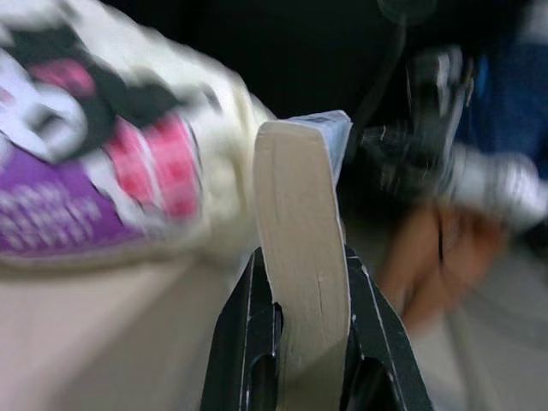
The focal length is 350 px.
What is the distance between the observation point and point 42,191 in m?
0.198

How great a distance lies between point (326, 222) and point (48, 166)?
19.7cm

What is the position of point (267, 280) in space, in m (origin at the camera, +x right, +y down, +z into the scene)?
(-0.001, 0.017, 0.075)

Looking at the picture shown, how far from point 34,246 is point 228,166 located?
138 mm

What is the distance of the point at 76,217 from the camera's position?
209 mm

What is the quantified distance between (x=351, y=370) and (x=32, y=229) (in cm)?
20.4

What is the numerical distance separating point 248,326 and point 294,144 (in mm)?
35

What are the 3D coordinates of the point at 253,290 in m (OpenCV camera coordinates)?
(-0.004, 0.018, 0.072)

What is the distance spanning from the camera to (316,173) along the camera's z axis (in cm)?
6.6

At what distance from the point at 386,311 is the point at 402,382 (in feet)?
0.045

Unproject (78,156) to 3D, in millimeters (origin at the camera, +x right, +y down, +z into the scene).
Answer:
(-120, -29, 213)

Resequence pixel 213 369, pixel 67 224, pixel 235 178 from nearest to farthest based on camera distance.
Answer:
pixel 213 369 → pixel 67 224 → pixel 235 178

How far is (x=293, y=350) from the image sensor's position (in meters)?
0.069

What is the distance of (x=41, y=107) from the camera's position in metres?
0.218

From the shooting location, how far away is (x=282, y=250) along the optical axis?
0.068m

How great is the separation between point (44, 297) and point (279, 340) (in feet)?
0.777

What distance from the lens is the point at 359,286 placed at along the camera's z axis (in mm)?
75

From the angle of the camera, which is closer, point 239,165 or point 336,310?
point 336,310

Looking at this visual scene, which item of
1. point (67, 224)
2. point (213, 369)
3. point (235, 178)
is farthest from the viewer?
point (235, 178)

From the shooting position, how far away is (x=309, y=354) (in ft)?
0.225

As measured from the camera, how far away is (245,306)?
0.225ft

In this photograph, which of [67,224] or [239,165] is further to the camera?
[239,165]
